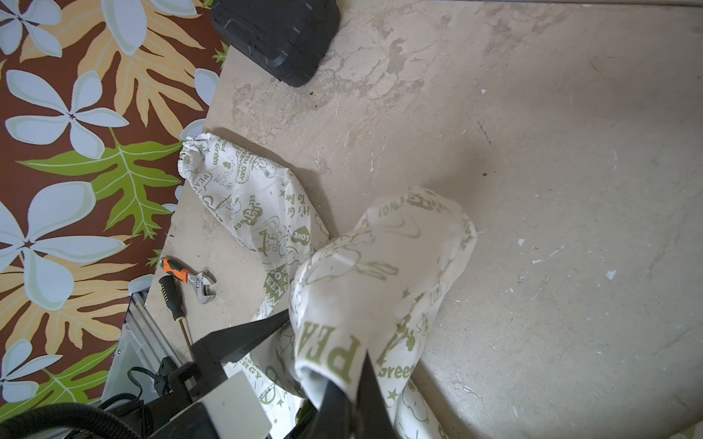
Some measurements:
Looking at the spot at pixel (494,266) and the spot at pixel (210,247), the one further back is the spot at pixel (210,247).
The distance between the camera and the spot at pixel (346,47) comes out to 38.3 cm.
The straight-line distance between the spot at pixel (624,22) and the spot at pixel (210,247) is 64.3 cm.
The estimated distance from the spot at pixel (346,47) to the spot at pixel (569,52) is 27.9 cm.
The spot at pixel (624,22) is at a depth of 23.4 cm.
